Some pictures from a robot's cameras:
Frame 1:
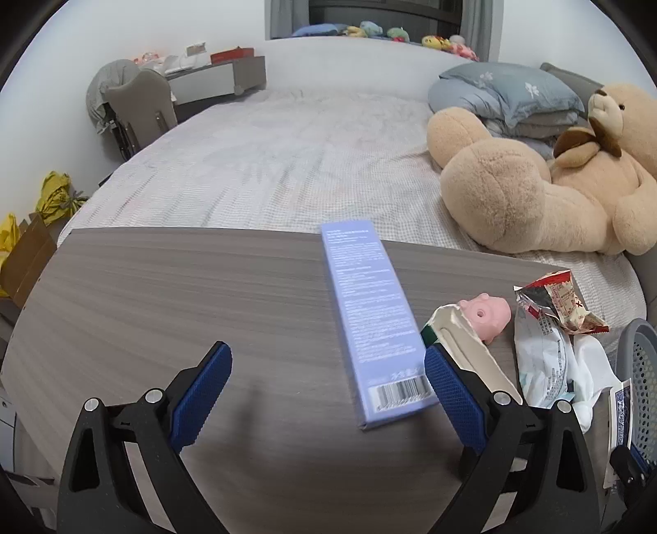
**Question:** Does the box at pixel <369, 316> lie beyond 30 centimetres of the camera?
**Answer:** No.

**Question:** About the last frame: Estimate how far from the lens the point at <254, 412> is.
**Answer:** 13.7 centimetres.

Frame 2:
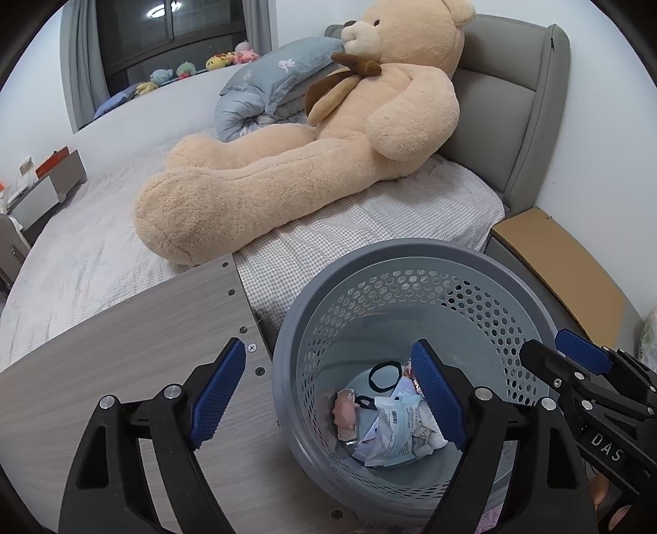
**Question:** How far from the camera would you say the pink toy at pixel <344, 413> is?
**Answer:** 32.6 centimetres.

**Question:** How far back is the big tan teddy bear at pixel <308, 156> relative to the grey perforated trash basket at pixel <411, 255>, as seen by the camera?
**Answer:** 20.6 centimetres.

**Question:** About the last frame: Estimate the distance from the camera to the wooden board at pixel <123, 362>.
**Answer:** 19.3 centimetres.

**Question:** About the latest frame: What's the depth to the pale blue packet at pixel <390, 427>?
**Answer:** 28.7 centimetres.

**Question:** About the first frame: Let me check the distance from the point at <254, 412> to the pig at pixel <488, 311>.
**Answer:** 17.2 centimetres.

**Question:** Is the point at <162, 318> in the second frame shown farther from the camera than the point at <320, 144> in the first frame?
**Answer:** No.

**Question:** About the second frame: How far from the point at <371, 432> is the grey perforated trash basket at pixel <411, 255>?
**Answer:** 26.0 centimetres.

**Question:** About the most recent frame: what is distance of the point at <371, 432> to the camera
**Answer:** 31.7 centimetres.

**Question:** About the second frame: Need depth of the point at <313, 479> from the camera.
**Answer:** 12.0 centimetres.

